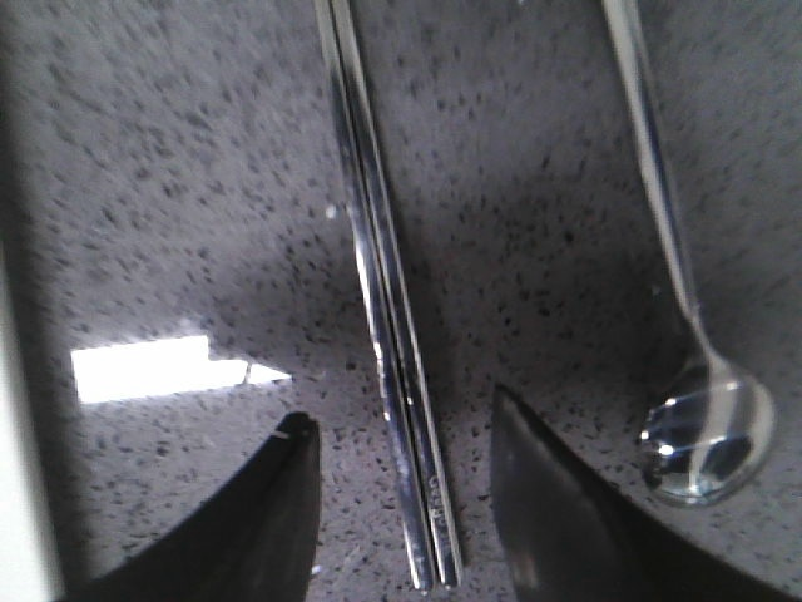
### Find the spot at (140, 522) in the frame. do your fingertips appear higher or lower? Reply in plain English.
In the frame, the fingertips appear higher than the spot at (140, 522).

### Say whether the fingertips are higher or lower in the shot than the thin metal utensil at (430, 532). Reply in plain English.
The fingertips are higher in the shot.

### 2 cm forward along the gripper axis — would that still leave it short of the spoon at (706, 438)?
Yes.

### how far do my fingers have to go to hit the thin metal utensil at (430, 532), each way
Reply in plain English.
0.6 cm to the right, 5.3 cm down and 3.8 cm forward to reach the thin metal utensil at (430, 532).

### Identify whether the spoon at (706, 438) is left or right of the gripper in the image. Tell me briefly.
My answer: right.

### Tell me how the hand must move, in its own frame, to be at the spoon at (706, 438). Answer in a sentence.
Go 8.1 cm to the right, 2.8 cm down and 4.7 cm forward.

